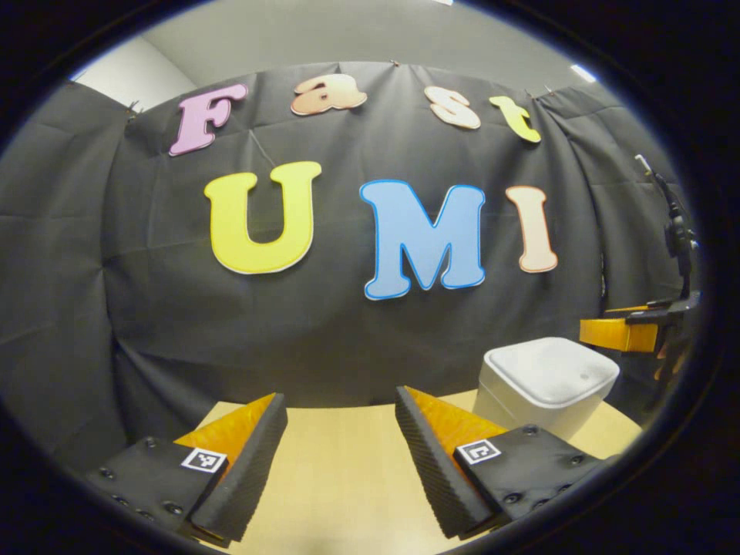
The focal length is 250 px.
Q: please estimate depth for point column 154, row 274
(in m) Just the number.
A: 0.523
Q: Give me the depth of point column 417, row 146. (in m) Just the number.
A: 0.608
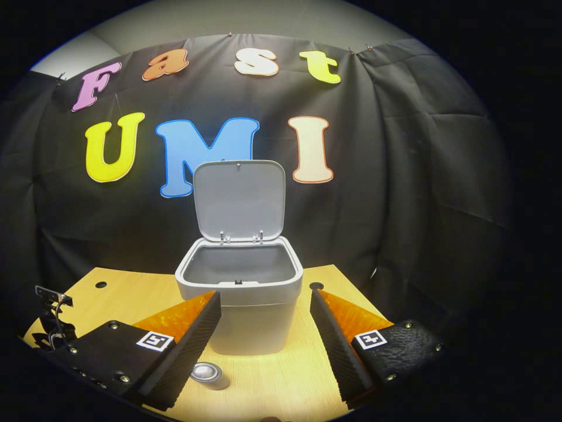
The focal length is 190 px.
Q: please estimate depth for point column 310, row 259
(in m) Just the number.
A: 0.812
Q: Give me the depth of point column 391, row 183. (in m) Just the number.
A: 0.772
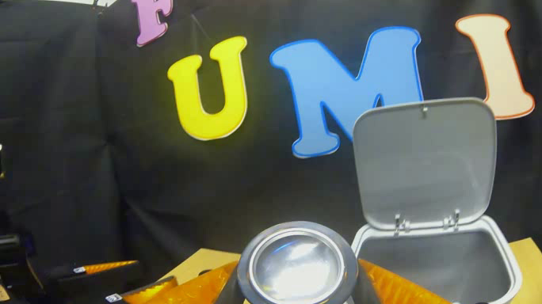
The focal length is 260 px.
Q: please estimate depth for point column 143, row 202
(in m) Just the number.
A: 0.735
Q: Give me the depth of point column 192, row 218. (in m) Just the number.
A: 0.720
